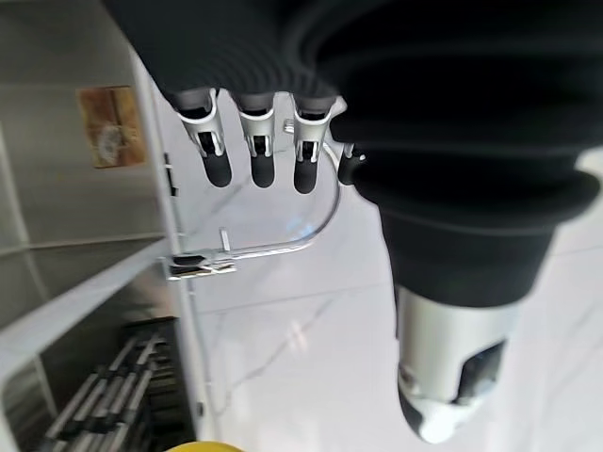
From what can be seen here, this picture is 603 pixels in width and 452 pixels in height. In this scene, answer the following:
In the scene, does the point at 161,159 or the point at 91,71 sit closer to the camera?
the point at 91,71

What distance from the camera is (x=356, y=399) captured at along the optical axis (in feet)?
2.378

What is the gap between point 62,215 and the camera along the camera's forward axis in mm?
422

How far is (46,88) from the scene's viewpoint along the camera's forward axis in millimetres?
399

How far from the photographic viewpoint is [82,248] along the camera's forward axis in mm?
431

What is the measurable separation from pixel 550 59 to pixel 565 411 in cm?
119.2

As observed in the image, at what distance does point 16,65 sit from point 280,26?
1.809 feet

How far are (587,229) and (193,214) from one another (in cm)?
95.2

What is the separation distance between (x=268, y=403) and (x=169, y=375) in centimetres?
31.2

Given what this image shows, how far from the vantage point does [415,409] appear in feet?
0.225

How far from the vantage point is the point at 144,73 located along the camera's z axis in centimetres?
48.3

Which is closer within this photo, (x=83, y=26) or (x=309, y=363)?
(x=83, y=26)

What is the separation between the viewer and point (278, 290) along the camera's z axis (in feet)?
2.098

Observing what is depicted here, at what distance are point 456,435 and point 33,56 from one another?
1.159 metres

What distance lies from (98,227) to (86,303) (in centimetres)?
27.6

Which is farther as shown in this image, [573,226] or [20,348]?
[573,226]

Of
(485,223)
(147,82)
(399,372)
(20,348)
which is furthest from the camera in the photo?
(147,82)

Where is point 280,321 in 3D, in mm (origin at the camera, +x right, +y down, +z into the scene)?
(-60, 174, 652)

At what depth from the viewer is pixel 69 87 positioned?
0.406 meters

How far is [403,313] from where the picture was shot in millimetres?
61

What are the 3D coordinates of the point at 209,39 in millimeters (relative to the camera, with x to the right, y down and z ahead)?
(-19, -41, 58)

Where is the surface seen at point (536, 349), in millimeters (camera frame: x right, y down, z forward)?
(613, 282, 774)

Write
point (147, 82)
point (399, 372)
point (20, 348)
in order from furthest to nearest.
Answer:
point (147, 82), point (20, 348), point (399, 372)
